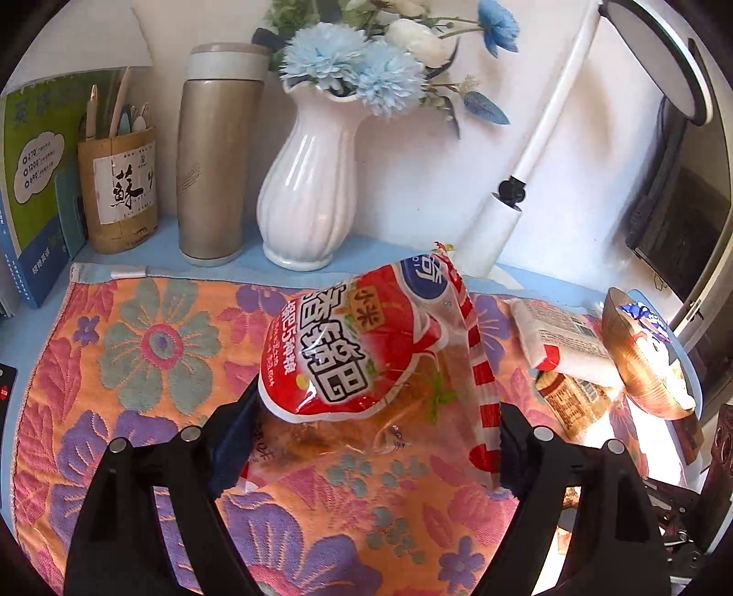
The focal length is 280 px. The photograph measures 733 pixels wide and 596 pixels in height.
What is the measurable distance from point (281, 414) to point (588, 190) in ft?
1.807

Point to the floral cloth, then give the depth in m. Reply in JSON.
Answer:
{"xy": [137, 349], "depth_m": 0.145}

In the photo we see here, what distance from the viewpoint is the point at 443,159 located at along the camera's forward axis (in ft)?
1.006

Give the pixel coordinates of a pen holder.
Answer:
[119, 191]

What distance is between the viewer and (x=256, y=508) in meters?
0.108

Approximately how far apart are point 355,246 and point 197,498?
1.035 ft

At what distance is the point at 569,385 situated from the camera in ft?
0.657

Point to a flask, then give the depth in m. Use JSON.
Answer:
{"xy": [213, 155], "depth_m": 0.180}

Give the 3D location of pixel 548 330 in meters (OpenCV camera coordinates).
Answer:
(0.161, 0.025, 0.213)

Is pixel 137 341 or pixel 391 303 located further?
pixel 137 341

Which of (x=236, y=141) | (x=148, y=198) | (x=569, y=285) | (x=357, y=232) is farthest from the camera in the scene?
(x=569, y=285)

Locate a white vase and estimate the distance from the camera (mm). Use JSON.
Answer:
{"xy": [308, 191], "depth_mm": 217}

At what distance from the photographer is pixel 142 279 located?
0.182 m

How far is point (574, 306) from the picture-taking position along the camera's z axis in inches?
16.76

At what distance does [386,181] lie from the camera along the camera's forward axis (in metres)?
0.319

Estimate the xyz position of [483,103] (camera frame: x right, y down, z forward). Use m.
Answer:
(0.131, -0.222, 0.240)

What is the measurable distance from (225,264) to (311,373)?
0.212m

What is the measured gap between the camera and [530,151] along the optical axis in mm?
237

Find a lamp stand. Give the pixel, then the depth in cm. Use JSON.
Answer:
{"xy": [499, 220], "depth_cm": 28.5}

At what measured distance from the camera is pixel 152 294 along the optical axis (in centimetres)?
17.7

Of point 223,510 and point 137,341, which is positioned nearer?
point 223,510

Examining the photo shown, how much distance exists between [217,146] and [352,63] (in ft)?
0.391
